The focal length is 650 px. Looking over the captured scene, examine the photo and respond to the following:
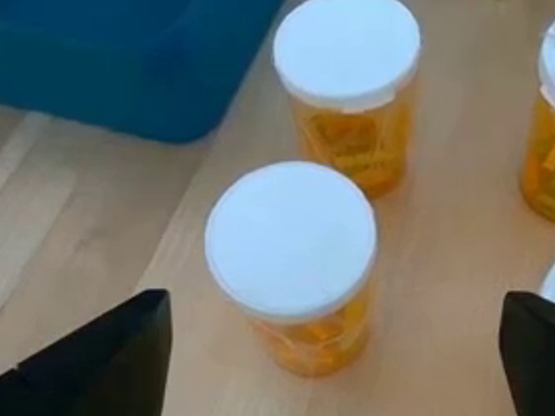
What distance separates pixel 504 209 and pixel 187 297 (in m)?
0.122

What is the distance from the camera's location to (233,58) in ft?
0.881

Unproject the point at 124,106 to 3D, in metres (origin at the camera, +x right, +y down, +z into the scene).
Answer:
(-0.061, -0.040, 0.256)

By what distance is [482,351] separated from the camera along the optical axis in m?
0.212

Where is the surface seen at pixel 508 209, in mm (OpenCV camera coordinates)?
(85, 1, 238)

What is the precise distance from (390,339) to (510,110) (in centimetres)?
11.0

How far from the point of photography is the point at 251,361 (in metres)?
0.222

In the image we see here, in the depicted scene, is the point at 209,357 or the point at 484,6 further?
the point at 484,6

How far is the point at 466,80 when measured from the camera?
0.273m

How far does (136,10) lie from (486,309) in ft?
0.728

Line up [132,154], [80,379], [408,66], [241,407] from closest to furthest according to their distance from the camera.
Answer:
[80,379], [408,66], [241,407], [132,154]

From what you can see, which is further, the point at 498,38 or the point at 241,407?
the point at 498,38

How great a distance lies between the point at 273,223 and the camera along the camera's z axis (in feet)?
0.559

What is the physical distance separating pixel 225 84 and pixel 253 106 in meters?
0.018

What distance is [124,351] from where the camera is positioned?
87mm

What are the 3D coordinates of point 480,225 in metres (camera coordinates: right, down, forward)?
(0.074, 0.007, 0.237)

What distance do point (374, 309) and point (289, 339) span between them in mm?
55

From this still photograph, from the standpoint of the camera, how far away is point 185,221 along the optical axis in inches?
10.09

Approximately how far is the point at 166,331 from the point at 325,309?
0.058 metres

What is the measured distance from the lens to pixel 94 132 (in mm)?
288

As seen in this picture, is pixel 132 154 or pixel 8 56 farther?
pixel 132 154

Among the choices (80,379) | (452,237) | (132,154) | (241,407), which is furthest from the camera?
(132,154)

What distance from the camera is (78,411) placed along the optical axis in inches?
2.90
